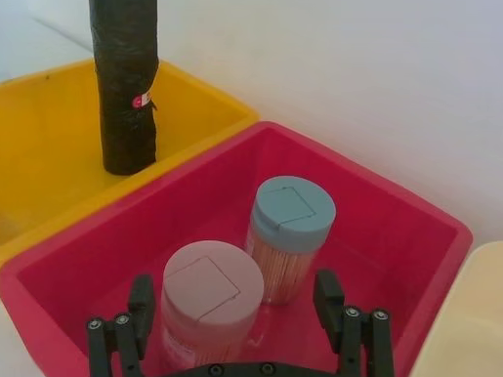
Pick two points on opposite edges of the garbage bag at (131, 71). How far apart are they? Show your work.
Actual size ~ 4.6 cm
Edges: (97, 73), (156, 70)
Apparent size = sqrt((156 - 97)**2 + (73 - 70)**2) = 59 px
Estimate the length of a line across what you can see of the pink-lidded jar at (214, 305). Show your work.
Actual size ~ 4.6 cm
Edges: (161, 305), (259, 305)
Apparent size = 259 - 161 = 98 px
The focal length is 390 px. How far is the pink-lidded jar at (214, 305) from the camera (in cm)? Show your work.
Distance = focal length * actual size / apparent size = 390 * 4.6 / 98 = 18.3 cm
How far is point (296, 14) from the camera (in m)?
0.345
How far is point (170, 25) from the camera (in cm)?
44.8
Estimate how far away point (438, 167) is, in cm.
32.6
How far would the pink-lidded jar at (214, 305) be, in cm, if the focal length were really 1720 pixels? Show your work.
Distance = focal length * actual size / apparent size = 1720 * 4.6 / 98 = 80.7 cm
